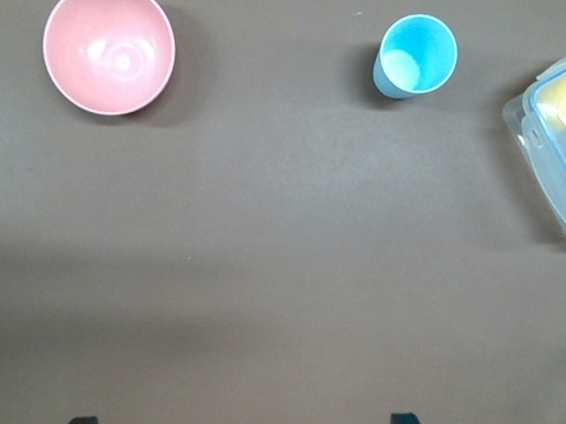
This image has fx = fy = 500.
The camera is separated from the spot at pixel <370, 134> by 58 cm.
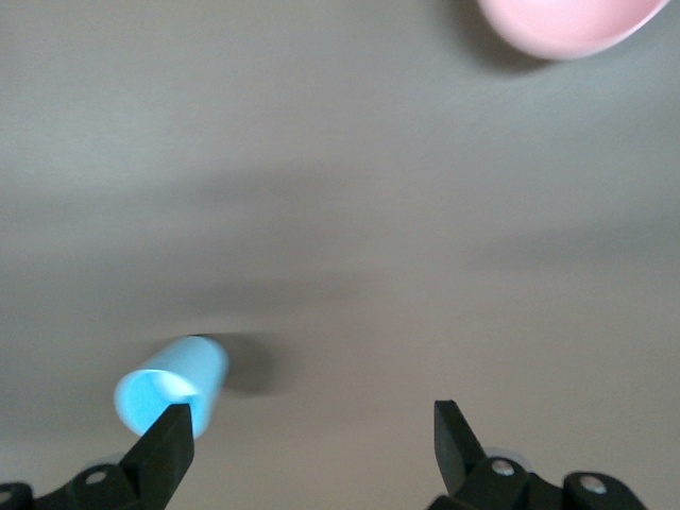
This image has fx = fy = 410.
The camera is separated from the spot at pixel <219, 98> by 36 cm.
